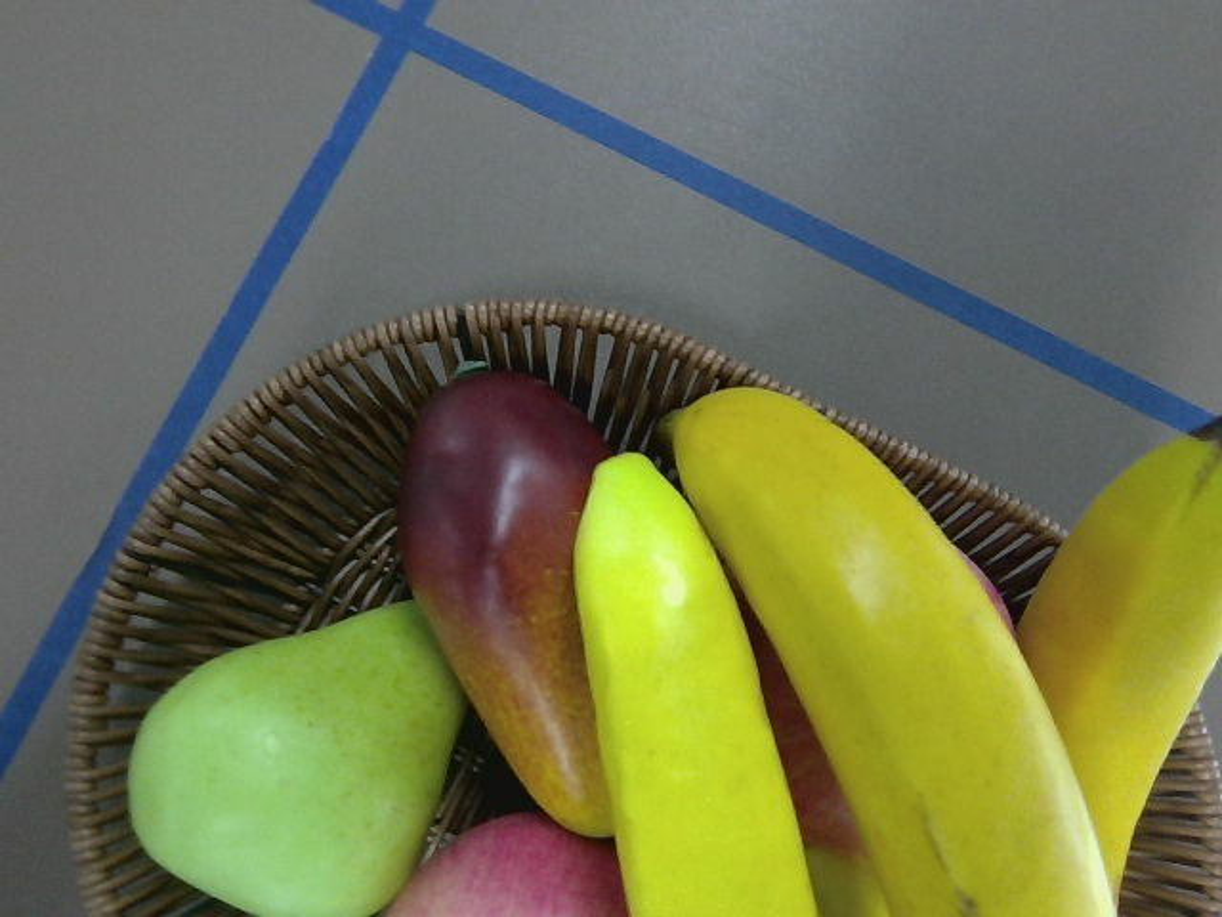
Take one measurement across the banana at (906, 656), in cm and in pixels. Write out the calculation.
True size ≈ 4.0 cm
Opposite edges: (805, 706), (994, 613)
Size in pixels = sqrt((994 - 805)^2 + (706 - 613)^2) = 211 px
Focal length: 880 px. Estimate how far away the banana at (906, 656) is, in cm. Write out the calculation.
Distance from the camera = focal length * true size / size in pixels = 880 * 4.0 / 211 = 16.7 cm
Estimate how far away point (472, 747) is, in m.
0.260
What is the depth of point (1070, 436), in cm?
28.7
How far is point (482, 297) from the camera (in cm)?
28.5
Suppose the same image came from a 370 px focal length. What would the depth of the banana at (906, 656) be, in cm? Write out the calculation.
Distance from the camera = focal length * true size / size in pixels = 370 * 4.0 / 211 = 7.0 cm
